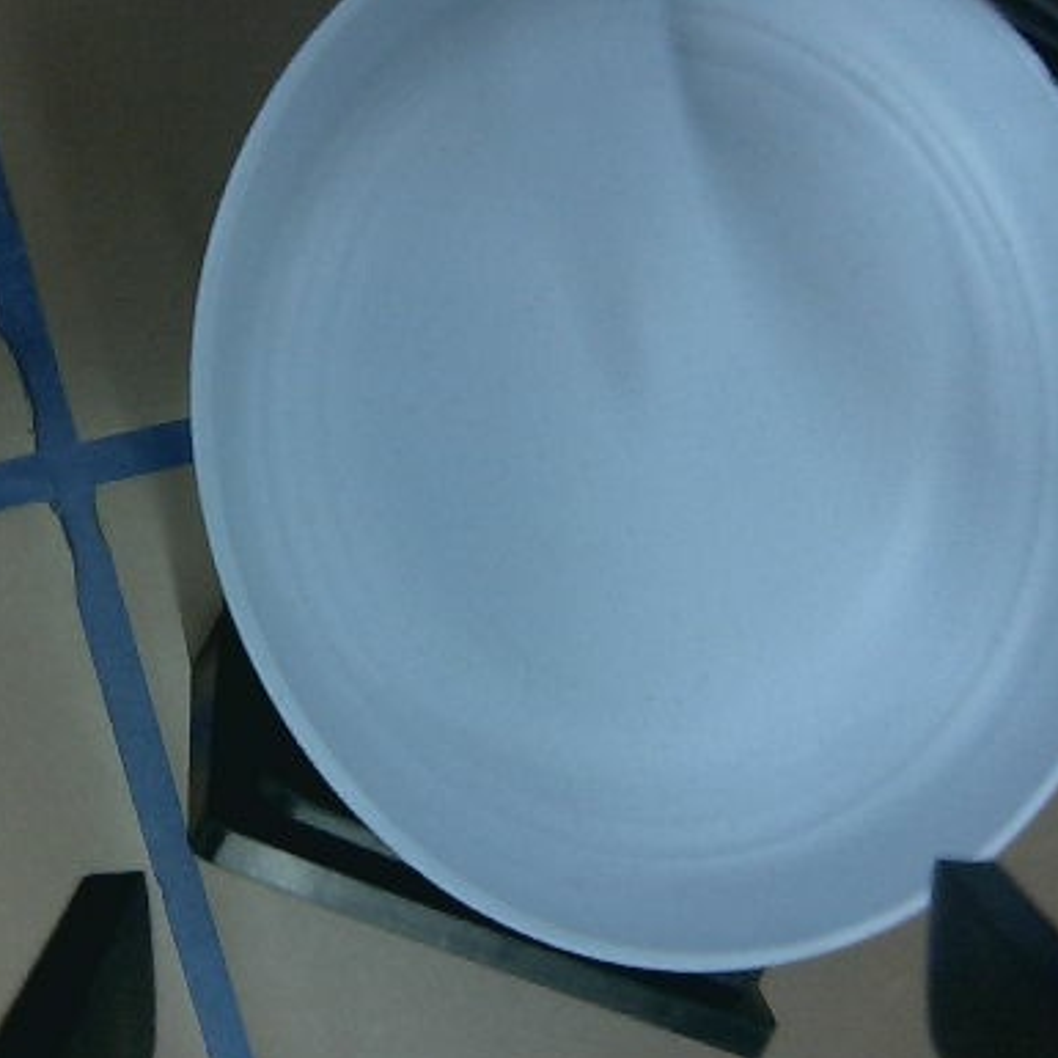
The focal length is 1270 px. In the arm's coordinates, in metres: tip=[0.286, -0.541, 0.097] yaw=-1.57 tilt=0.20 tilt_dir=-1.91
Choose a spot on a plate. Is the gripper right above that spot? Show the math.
Plate: pixel (682, 397)
Spot straight below the gripper: (405, 652)
Gap right in the image ~ 0.060 m
Gap up in the image ~ 0.046 m
Image right, in the arm's axes = (cos(yaw), sin(yaw)) = (cos(-1.57), sin(-1.57)) = (0.001, -1.000)
Image up, in the arm's axes = (-sin(yaw), cos(yaw)) = (1.000, 0.001)
Move = gap right * image right + gap up * image up = 0.060 * (0.001, -1.000) + 0.046 * (1.000, 0.001) = (0.046, -0.060) m
New position = tip + move = (0.286, -0.541) + (0.046, -0.060) = (0.332, -0.601) m
Distance to move = sqrt(0.046**2 + (-0.060)**2) = 0.076 m
Lined up (within 0.02 m)? 0.076 >= 0.02, so no
